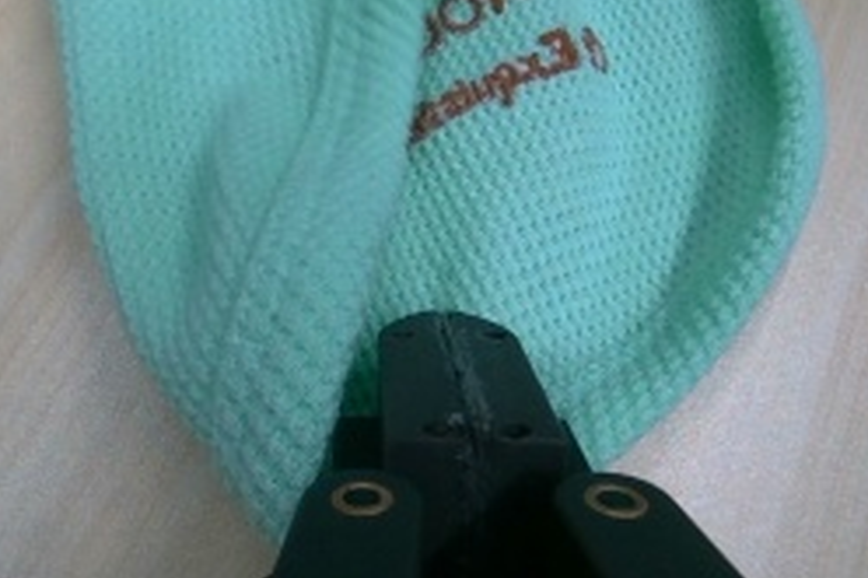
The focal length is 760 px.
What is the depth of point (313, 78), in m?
0.109
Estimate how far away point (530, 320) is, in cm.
9.9
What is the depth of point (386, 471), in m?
0.077
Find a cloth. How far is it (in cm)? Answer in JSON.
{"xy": [470, 110], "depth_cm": 10.6}
